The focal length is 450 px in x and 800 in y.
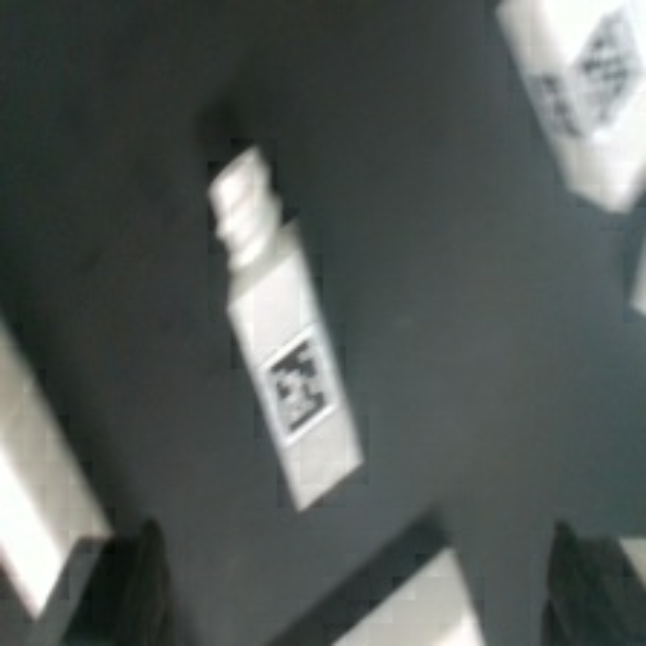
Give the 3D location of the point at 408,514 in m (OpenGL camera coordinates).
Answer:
(0.041, -0.057, -0.234)

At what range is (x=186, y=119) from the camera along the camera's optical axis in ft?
0.61

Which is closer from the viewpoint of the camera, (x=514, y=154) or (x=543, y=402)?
(x=514, y=154)

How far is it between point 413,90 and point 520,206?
5.8 cm

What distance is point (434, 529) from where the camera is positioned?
0.24 m

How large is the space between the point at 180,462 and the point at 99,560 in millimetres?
148

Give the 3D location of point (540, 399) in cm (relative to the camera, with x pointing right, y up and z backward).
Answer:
(10.6, -2.3, -22.7)

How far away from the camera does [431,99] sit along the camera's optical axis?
193 mm

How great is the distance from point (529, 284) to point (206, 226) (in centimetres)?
14.8

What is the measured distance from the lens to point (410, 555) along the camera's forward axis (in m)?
0.24

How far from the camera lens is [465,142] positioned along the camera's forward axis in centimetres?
19.8

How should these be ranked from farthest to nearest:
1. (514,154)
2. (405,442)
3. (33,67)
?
(405,442) > (514,154) > (33,67)

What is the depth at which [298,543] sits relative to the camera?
0.23 meters

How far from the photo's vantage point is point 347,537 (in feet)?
0.77

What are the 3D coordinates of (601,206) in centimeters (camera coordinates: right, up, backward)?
(12.5, 2.9, -20.9)

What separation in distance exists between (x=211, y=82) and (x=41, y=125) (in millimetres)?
68

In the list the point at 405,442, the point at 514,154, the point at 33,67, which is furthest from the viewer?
the point at 405,442

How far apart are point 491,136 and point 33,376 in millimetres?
212

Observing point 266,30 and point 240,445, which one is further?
point 240,445

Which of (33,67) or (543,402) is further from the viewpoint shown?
(543,402)

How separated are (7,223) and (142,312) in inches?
2.25

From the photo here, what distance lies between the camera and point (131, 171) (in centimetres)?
18.8

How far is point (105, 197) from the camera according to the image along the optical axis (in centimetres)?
19.0
